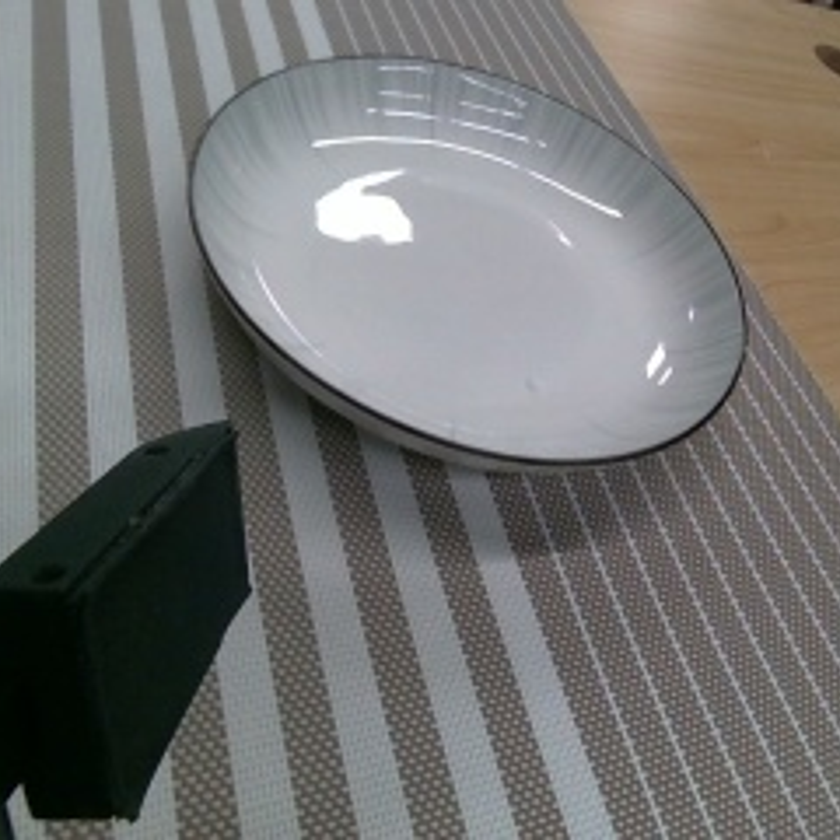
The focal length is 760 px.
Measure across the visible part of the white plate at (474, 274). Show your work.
True size ≈ 17.1 cm
Edges: (204, 136), (723, 395)
Apparent size = sqrt((723 - 204)^2 + (395 - 136)^2) = 580 px
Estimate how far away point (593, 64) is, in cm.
39.4
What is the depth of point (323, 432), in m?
0.210
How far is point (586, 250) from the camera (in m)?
0.284
